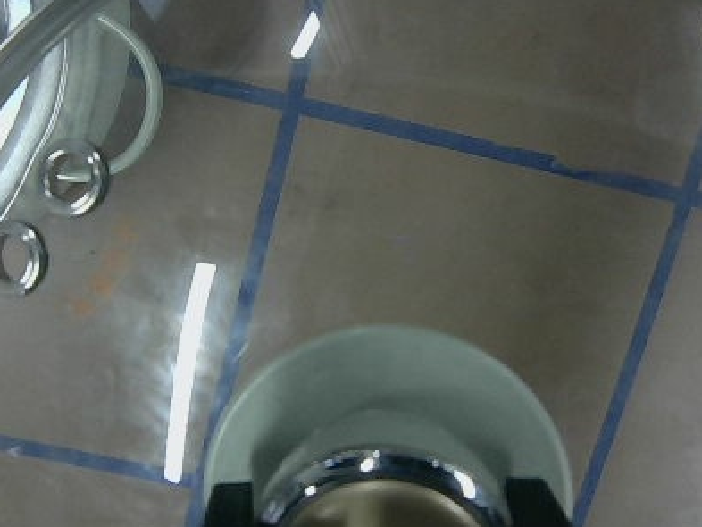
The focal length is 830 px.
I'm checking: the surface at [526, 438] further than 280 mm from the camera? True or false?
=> False
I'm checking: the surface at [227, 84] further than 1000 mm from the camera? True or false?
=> False
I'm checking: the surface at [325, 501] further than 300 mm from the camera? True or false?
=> False
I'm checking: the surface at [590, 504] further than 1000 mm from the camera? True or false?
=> False
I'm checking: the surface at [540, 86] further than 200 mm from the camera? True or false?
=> True
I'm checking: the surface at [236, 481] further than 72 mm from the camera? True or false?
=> True
